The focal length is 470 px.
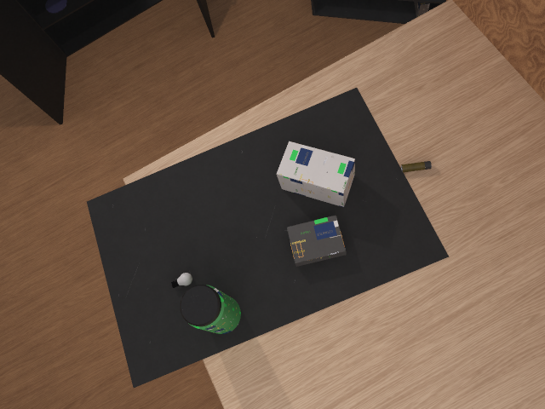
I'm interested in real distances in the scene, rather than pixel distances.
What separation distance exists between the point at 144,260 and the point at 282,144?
1.099 feet

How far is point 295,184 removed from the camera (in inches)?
31.95

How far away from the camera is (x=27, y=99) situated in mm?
2181

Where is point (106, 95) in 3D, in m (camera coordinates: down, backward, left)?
(-0.490, -2.120, 0.747)

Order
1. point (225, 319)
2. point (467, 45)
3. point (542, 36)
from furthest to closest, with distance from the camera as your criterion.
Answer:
point (467, 45) → point (542, 36) → point (225, 319)

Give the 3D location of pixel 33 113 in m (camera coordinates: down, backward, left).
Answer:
(-0.415, -2.149, 1.092)

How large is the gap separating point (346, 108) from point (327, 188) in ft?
0.679

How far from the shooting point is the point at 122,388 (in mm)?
1687

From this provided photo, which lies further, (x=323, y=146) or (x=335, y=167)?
(x=323, y=146)

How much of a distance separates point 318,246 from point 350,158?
15.7 cm

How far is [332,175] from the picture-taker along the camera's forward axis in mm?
780

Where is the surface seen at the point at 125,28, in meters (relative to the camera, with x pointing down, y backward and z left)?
(-0.835, -2.232, 0.697)

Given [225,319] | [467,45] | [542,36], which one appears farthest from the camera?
[467,45]

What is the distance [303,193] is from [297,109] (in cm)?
18.1

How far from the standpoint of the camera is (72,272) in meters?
1.863

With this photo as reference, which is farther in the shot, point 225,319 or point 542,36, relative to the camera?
point 542,36

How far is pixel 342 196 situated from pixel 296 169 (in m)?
0.090

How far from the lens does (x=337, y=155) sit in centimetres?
79.1

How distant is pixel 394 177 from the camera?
840 millimetres

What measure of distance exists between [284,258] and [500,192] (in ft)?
1.266

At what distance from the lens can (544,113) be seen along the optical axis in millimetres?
838

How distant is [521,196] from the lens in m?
0.797
